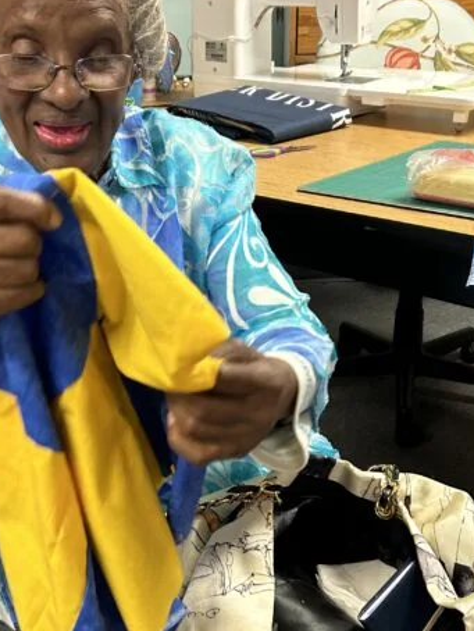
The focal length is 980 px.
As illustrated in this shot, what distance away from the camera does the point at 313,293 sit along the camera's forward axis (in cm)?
365

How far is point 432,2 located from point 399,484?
2110 millimetres

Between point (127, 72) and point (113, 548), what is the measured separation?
515 millimetres

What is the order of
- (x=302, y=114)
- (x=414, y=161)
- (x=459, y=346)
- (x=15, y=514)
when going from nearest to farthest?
(x=15, y=514) < (x=414, y=161) < (x=302, y=114) < (x=459, y=346)

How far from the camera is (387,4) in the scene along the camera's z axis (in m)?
2.90

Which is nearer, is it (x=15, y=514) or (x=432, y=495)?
(x=15, y=514)

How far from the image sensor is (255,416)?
83 centimetres

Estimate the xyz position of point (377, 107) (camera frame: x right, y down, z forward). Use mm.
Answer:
(323, -480, 2359)

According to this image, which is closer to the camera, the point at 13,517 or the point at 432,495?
the point at 13,517

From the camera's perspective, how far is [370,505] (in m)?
1.09

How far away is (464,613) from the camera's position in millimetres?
949

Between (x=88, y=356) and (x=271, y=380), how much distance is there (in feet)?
0.52

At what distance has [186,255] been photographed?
3.73ft

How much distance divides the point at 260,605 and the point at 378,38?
2241 millimetres

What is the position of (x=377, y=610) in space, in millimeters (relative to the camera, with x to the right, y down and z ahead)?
(135, 285, 941)

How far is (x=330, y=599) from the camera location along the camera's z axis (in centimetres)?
104

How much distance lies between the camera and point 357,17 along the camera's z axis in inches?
89.8

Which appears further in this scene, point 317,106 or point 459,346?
point 459,346

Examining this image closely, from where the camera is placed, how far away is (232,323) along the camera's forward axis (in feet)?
3.55

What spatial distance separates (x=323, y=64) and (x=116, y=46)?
5.40 feet

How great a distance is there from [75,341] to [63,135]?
319mm

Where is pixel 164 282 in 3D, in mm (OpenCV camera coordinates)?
(-55, -24, 741)

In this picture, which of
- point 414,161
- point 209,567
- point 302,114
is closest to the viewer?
point 209,567
